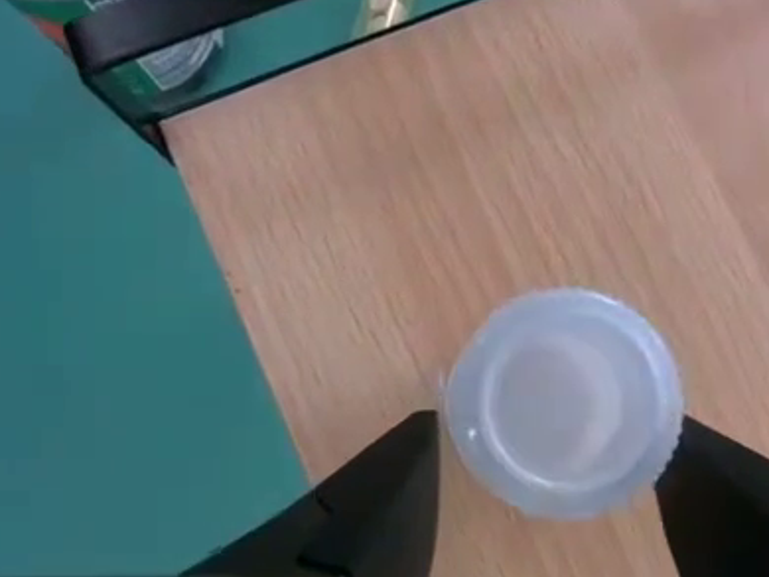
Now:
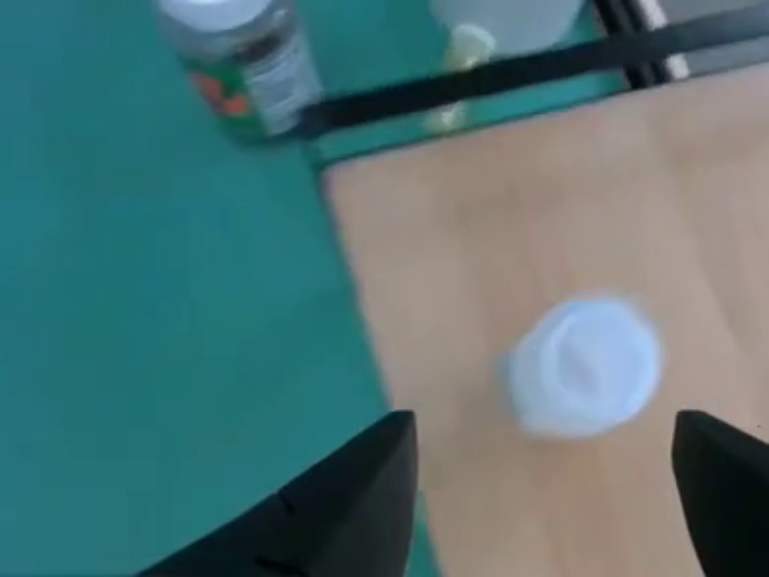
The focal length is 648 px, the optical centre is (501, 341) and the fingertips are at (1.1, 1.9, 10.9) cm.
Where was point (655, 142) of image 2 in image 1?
[642, 25]
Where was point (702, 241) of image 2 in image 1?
[725, 162]
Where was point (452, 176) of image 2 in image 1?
[350, 109]
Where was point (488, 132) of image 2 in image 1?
[395, 38]
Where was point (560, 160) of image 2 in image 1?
[506, 63]
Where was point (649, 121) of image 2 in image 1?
out of view
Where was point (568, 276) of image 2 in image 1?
[534, 238]
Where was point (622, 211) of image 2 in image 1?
[602, 131]
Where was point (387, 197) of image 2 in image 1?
[260, 153]
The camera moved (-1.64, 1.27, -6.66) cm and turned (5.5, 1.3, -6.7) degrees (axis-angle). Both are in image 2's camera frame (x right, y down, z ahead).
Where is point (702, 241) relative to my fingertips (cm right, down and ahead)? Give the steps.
Same point in image 1: (725, 162)
Lens distortion: small
Without the rotation = (725, 162) rotated by (-5.5, -1.3, 6.7) degrees = (720, 254)
Parallax in x = 720 − 702 = 18 px
Pixels from centre = 720 − 501 = 219 px
Depth = (focal length × move right − pixels from centre × move ahead) / parallax = (648 × (-1.64) − 219 × (-6.66)) / 18 = (-1062.72 − (-1458.54)) / 18 = 395.82 / 18 = 22.0 cm
Right of the camera = (x − centre x) × depth / focal length = (702 − 501) × 22.0 / 648 = 6.8 cm
Down from the camera = (y − centre y) × depth / focal length = (241 − 341) × 22.0 / 648 = -3.4 cm
From the fingertips = (right, down, depth) − fingertips = (6.8, -3.4, 22.0) − (1.1, 1.9, 10.9) = (5.7, -5.3, 11.1) cm
Between the fingers? no
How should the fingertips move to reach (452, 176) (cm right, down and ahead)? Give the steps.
Same point in image 1: (350, 109)
Lens distortion: small
Without the rotation = (350, 109) rotated by (-5.5, -1.3, 6.7) degrees = (363, 160)
Parallax in x = 363 − 452 = -89 px
Pixels from centre = 363 − 501 = -138 px
Depth = (focal length × move right − pixels from centre × move ahead) / parallax = (648 × (-1.64) − (-138) × (-6.66)) / (-89) = (-1062.72 − 919.08) / (-89) = -1981.8 / (-89) = 22.3 cm
Right of the camera = (x − centre x) × depth / focal length = (452 − 501) × 22.3 / 648 = -1.7 cm
Down from the camera = (y − centre y) × depth / focal length = (176 − 341) × 22.3 / 648 = -5.7 cm
From the fingertips = (right, down, depth) − fingertips = (-1.7, -5.7, 22.3) − (1.1, 1.9, 10.9) = (-2.8, -7.6, 11.4) cm
Between the fingers? no
